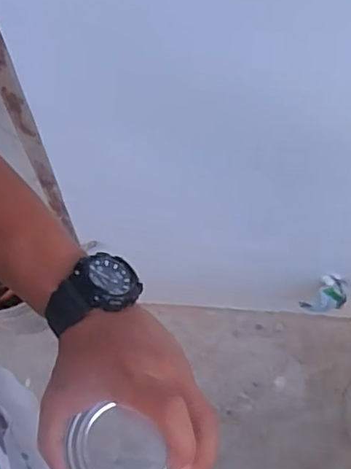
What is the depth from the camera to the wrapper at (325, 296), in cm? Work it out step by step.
Edges: (299, 302), (346, 302)
Actual size across the line of sight ≈ 10.0 cm
Apparent size = 346 − 299 = 47 px
Focal length ≈ 560 px
Depth = focal length × actual size / apparent size = 560 × 10.0 / 47 = 119.1 cm
